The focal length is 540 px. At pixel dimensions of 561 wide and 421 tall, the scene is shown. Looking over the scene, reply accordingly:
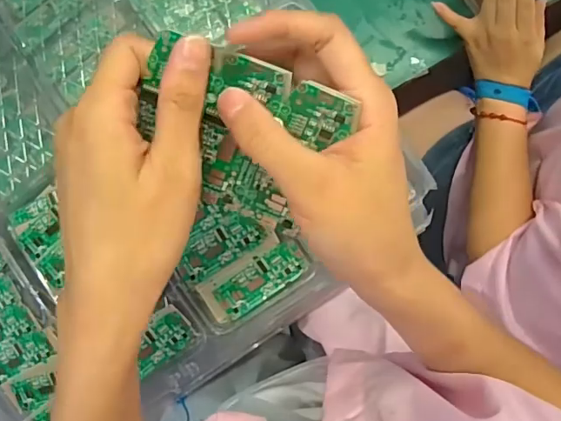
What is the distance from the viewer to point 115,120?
0.183 m

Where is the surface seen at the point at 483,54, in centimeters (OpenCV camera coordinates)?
(20.0, -16.2, 49.7)

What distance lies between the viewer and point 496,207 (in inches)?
20.16

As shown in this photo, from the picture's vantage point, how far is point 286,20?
0.190 m

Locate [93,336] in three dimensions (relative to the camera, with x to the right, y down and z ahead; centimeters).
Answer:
(-7.4, 4.8, 20.0)

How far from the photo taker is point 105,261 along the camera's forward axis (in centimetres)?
19.2

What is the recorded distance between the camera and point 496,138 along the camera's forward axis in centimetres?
51.1

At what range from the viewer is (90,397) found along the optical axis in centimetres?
20.9

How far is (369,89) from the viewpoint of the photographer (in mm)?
201

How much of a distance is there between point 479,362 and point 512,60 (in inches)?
14.00

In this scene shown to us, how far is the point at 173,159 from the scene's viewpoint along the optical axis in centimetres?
19.1

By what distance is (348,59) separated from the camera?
0.198 meters

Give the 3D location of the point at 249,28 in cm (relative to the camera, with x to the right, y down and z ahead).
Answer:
(-1.1, -6.7, 18.9)
